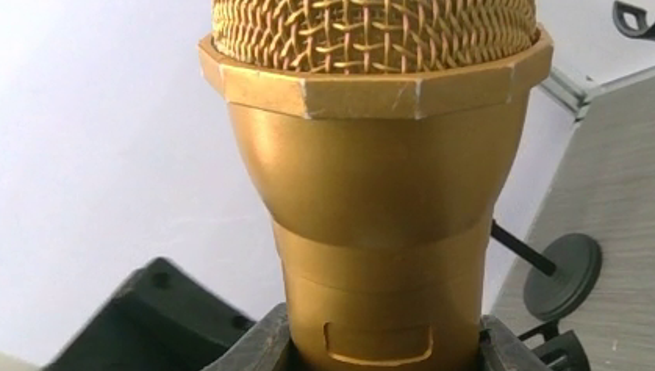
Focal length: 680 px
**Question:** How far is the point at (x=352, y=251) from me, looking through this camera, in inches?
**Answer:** About 3.8in.

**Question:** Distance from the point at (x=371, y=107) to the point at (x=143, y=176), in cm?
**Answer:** About 76.8cm.

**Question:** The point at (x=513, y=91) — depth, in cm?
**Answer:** About 8.5cm.

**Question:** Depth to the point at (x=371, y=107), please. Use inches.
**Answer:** About 3.2in.

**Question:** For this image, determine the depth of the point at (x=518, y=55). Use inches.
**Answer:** About 3.3in.

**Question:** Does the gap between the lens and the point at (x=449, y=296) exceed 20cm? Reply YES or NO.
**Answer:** NO.

